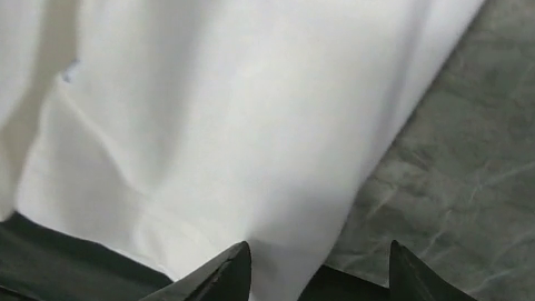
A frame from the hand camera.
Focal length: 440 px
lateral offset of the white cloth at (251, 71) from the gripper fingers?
left: 2.0 centimetres
